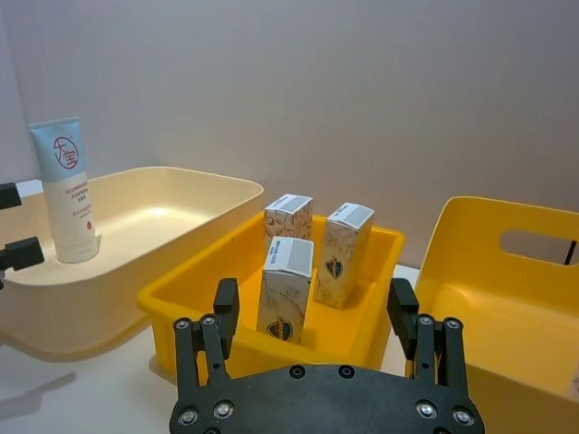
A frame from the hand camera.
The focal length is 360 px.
Question: depth from camera for the spot at pixel [363, 66]
Answer in inches. Number only.
Answer: 17.4

Question: how far is the spot at pixel [319, 410] from the spot at pixel [167, 387] in real life
Answer in inches. Number only.
Answer: 8.8

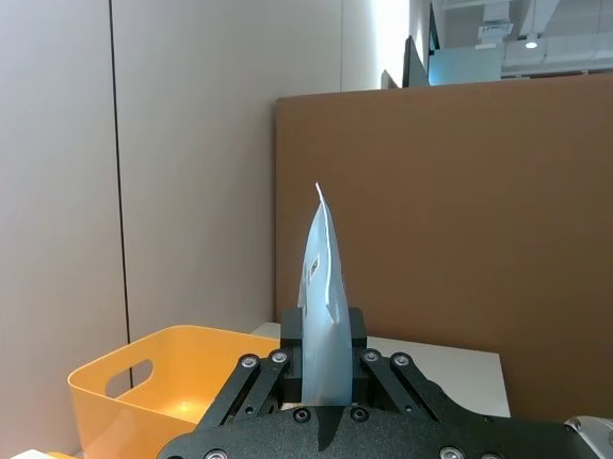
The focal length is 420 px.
Question: depth from camera for the spot at pixel [74, 105]
Answer in inches. Number only.
Answer: 18.8

Question: how far is the spot at pixel [568, 333] from the spot at pixel [582, 134] in real life
Answer in inches. Number only.
Answer: 14.2

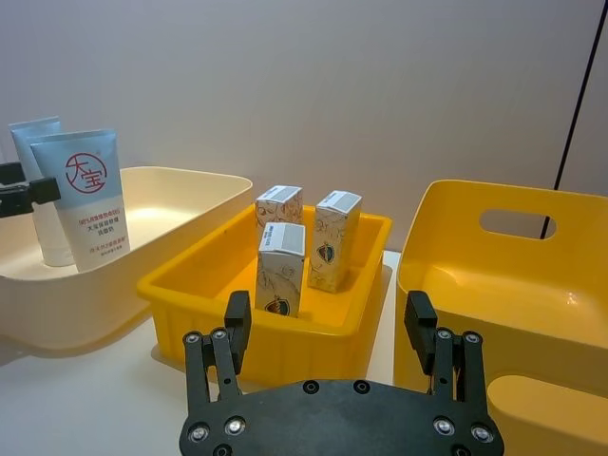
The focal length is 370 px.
Question: depth from camera for the spot at pixel [548, 428]
Answer in inches. Number only.
Answer: 8.0

Question: how far is the spot at pixel [167, 202] from the spot at pixel [492, 54] in real life
Answer in inches. Number only.
Answer: 20.5

